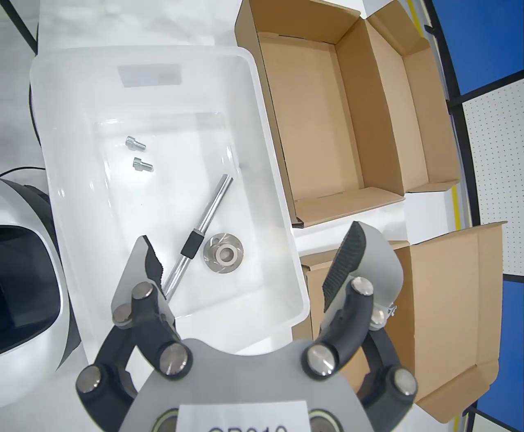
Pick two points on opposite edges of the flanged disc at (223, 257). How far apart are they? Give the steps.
True size ≈ 5.6 cm
Endpoints: (223, 232), (223, 273)
Apparent size = 273 − 232 = 41 px
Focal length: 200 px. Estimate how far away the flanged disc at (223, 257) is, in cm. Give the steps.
Distance from the camera = focal length × true size / apparent size = 200 × 5.6 / 41 = 27.3 cm
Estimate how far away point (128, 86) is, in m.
0.21
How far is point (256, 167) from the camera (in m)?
0.24
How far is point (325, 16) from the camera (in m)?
0.29
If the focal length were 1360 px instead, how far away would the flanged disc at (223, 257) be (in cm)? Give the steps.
Distance from the camera = focal length × true size / apparent size = 1360 × 5.6 / 41 = 185.8 cm
